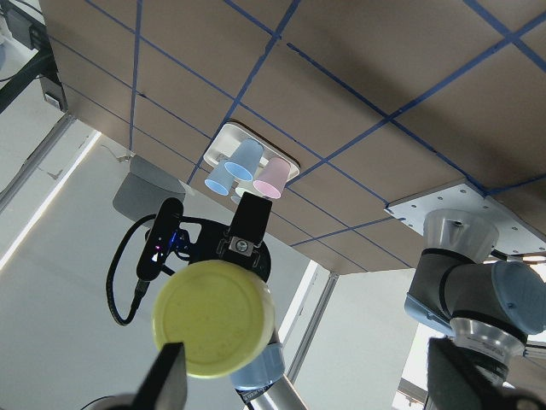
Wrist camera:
Give me the range from the camera to the spot at pixel (x=533, y=15).
0.442m from the camera.
I'd like the distance from the camera to the spot at pixel (x=68, y=248).
It's roughly 2.349m from the lens.
Work out how far the spot at pixel (x=392, y=145) is from the camera's viewpoint.
Its depth is about 0.755m.
At what distance from the camera does the spot at pixel (x=155, y=389) appear?
The camera is 0.114m from the spot at pixel (x=155, y=389).
what depth is the spot at pixel (x=463, y=291) at
The depth is 0.709m.
For this image, determine the depth of the spot at pixel (x=104, y=130).
1.359m from the camera.
What's the camera's distance to the spot at pixel (x=239, y=39)?
0.685m from the camera.
